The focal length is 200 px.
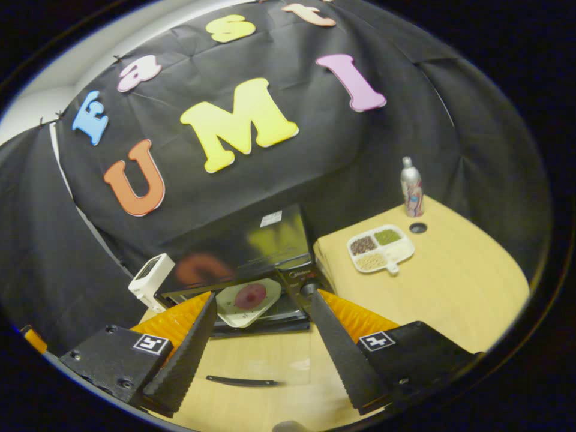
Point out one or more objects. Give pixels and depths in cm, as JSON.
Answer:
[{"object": "plate", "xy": [242, 318], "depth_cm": 33.1}, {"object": "metal bottle", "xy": [411, 187], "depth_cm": 46.6}, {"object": "oven", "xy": [240, 252], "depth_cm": 35.3}]

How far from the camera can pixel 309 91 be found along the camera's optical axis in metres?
0.543

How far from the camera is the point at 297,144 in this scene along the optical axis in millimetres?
615

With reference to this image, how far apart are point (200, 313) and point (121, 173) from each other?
83.8 centimetres

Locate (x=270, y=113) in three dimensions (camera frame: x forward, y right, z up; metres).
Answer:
(0.576, -0.047, 0.403)

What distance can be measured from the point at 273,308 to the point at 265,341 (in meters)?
0.089

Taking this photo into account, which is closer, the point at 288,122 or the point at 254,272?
the point at 254,272

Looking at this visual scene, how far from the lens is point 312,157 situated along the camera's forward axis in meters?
0.632

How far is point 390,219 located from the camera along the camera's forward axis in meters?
0.569

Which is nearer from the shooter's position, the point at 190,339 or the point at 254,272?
the point at 190,339

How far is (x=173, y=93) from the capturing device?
499 mm

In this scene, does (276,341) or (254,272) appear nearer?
(254,272)

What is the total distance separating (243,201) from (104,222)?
0.745 metres

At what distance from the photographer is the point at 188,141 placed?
57.7 centimetres

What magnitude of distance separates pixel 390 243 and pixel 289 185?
15.56 inches

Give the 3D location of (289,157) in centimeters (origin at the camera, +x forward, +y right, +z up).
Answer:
(63.2, 1.0, 22.6)

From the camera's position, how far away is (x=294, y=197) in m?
0.684

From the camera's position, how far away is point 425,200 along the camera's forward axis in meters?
0.568
